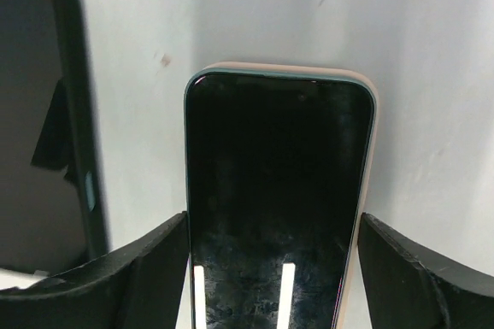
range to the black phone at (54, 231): 17.3 cm.
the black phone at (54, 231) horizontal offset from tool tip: Left: 11.5 cm.
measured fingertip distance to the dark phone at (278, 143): 3.7 cm.
